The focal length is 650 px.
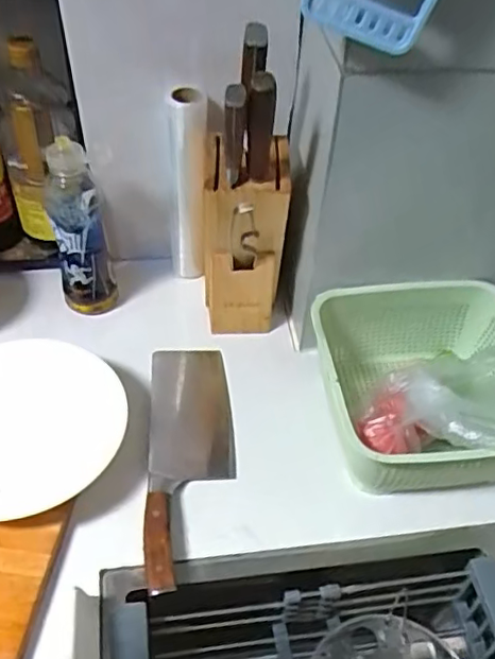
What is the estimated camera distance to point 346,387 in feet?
2.593

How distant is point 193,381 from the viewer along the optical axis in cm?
77.1

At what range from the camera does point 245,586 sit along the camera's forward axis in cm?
61.3

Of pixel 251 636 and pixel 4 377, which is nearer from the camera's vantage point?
pixel 251 636

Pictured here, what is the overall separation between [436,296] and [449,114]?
0.214m

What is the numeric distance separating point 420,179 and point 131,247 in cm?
40.1

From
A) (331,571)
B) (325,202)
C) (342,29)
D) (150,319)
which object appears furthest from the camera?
(150,319)

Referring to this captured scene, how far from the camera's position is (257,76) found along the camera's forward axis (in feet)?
1.904

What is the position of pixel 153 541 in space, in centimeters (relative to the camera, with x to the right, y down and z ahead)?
(-8.8, 19.8, 58.8)

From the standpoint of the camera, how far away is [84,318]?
0.856 metres

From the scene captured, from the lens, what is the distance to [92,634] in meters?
0.559

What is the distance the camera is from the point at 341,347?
2.489 ft

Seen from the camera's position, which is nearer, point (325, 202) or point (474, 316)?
point (325, 202)

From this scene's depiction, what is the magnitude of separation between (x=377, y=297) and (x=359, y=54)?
0.270 meters

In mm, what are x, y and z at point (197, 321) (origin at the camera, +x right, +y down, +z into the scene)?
(-69, -11, 885)

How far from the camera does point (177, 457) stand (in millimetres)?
688

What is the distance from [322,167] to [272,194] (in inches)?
2.26

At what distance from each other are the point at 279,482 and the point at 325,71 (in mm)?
471

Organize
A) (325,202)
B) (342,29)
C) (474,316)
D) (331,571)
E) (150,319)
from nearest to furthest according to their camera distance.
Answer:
(342,29)
(331,571)
(325,202)
(474,316)
(150,319)

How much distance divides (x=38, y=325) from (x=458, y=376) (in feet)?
1.765

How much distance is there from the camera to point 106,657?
0.561 m

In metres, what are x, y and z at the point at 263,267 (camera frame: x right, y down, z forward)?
(0.019, -0.071, 0.759)

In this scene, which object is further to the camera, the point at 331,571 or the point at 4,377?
the point at 4,377
